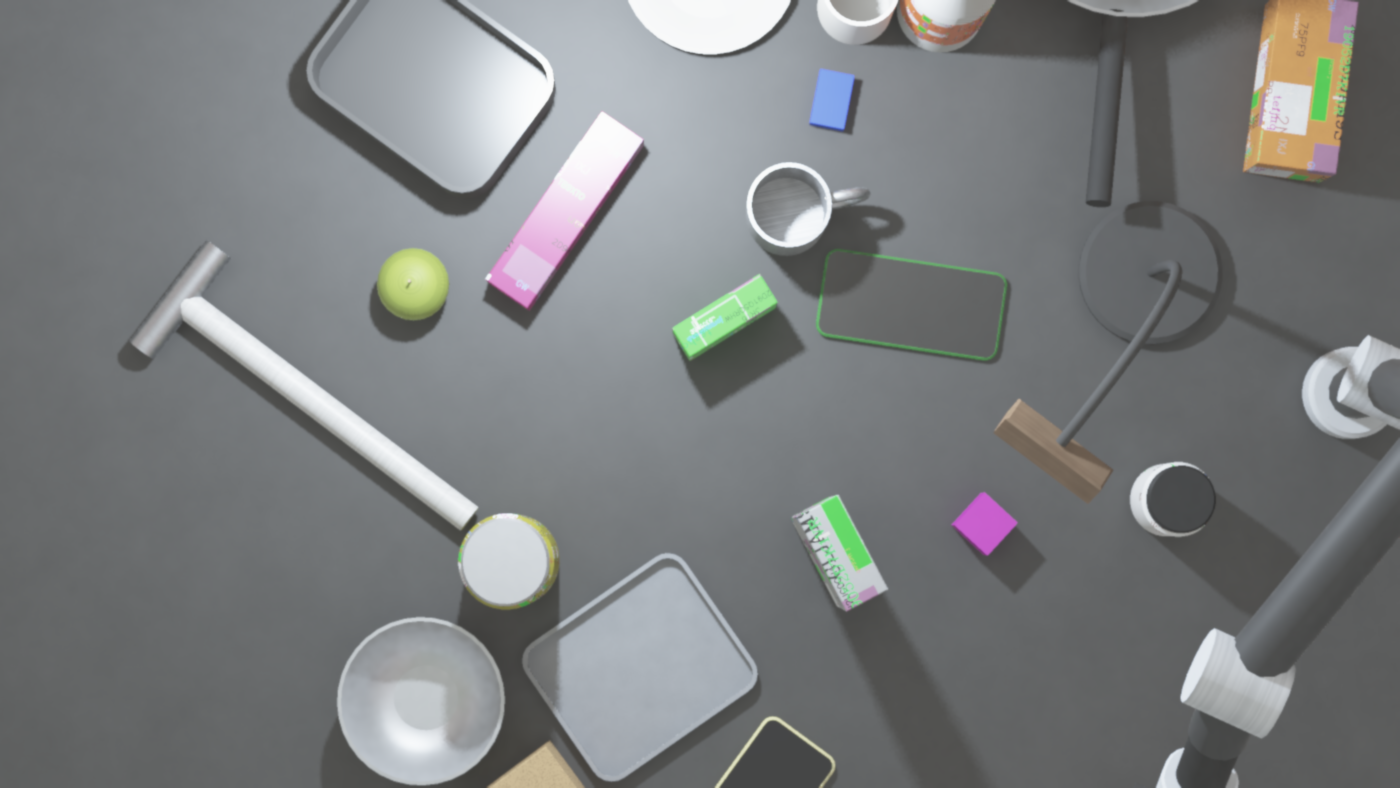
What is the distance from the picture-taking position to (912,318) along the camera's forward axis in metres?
2.76

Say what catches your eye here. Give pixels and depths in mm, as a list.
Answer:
- bin [434,86]: 2774 mm
- phone [911,304]: 2762 mm

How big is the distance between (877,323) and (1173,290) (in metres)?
0.38

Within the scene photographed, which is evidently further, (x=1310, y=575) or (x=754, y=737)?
(x=754, y=737)

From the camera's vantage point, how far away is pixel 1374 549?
2.31 metres

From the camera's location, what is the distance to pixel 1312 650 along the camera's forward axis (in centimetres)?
275.9

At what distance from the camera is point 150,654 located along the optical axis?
2756mm

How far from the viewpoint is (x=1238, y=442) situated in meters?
2.77

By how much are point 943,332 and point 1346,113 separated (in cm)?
40.2

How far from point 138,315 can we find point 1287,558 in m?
1.02

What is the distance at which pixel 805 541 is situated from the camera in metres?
2.69

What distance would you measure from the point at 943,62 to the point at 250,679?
31.74 inches

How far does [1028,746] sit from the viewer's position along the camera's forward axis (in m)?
2.75

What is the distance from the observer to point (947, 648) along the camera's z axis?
2.76 metres

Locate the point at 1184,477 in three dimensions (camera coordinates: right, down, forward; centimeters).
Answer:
(40.6, 7.0, 267.0)

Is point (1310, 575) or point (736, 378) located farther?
point (736, 378)

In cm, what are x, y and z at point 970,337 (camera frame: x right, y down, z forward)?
(23.5, -4.9, 276.1)
